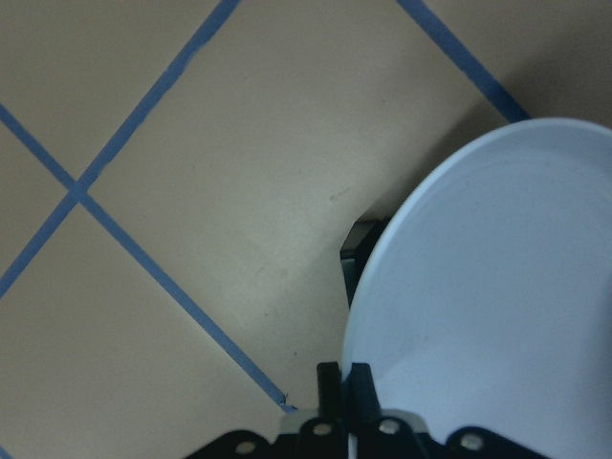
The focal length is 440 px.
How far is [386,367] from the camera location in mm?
204

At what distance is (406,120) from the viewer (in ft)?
0.862

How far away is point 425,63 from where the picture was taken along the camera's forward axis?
0.834 ft

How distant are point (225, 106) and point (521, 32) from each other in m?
0.179

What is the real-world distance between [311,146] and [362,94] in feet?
0.146

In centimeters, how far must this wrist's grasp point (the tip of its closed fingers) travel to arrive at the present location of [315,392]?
16.4

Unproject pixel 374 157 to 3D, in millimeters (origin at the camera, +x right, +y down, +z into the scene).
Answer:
(39, -44, 272)

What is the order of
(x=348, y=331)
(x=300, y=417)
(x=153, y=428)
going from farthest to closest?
(x=153, y=428) > (x=348, y=331) > (x=300, y=417)

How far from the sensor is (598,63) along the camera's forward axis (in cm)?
23.6

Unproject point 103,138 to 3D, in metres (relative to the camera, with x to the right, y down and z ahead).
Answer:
(-0.144, -0.063, 0.308)

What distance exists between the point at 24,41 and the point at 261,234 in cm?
21.3

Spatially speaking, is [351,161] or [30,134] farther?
[30,134]

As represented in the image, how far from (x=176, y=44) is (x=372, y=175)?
5.92 inches

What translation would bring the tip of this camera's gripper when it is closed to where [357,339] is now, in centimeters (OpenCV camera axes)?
(0.9, -1.0, 3.4)

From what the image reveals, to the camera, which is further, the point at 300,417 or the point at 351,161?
the point at 351,161

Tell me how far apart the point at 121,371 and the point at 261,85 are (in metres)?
0.243

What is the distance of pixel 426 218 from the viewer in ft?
0.642

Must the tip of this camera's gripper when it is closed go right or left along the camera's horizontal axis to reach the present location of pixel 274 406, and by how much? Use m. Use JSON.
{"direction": "left", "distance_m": 0.038}

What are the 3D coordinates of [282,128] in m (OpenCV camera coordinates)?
(-0.018, -0.064, 0.281)

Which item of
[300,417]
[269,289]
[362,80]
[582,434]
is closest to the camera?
[300,417]

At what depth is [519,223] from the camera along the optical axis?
20.5 centimetres

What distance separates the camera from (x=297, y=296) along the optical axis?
0.303 m

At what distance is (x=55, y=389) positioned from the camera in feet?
1.199

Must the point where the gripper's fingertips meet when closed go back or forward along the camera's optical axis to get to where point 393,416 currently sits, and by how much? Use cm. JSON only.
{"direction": "back", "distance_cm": 4.4}

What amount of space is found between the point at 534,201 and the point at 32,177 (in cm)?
33.2

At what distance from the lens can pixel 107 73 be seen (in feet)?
0.970
